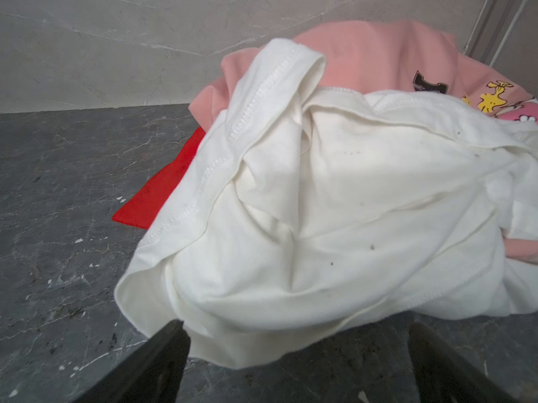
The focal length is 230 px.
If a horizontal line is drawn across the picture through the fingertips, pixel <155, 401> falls below it.
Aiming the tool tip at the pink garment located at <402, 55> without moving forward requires 98 mm right and 106 mm up.
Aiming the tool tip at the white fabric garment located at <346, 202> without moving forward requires 26 mm right and 36 mm up.
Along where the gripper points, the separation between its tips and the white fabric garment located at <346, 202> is 40 mm.
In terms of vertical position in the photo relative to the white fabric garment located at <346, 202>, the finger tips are further down.
